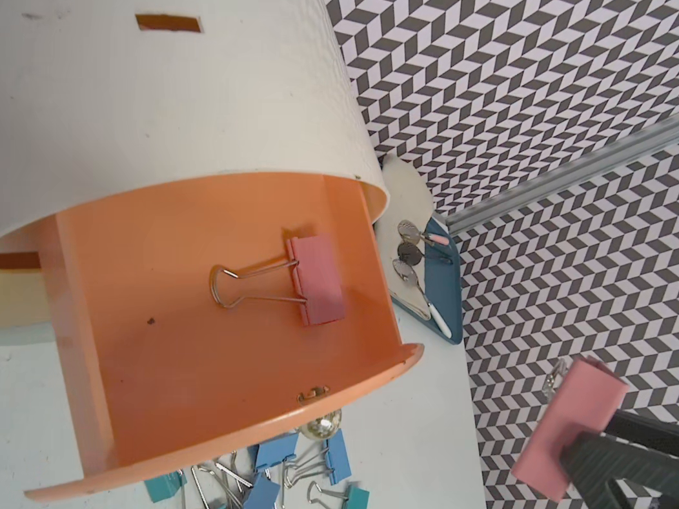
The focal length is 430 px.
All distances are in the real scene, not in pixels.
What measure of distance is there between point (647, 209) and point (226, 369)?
790mm

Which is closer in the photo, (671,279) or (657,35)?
(657,35)

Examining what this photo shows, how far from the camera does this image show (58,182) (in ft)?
0.49

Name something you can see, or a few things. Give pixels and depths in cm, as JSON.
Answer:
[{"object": "pulled-out salmon drawer", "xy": [80, 342], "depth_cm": 15.2}]

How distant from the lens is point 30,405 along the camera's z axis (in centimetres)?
29.9

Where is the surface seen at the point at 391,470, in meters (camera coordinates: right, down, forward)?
(0.070, 0.272, 0.565)

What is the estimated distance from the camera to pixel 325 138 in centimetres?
20.5

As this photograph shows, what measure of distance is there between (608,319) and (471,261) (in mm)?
277

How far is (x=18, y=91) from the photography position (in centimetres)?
15.5

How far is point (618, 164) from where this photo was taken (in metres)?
0.77

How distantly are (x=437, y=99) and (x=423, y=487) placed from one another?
52.8cm

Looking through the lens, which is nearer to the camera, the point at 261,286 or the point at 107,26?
the point at 107,26

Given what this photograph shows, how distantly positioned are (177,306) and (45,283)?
0.183 ft

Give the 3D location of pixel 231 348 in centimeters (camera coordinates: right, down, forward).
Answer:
(-5.6, 4.7, 22.5)

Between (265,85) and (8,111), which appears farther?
(265,85)

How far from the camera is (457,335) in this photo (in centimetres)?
78.3

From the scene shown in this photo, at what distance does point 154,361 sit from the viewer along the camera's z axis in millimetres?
193

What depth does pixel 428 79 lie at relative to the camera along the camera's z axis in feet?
2.00
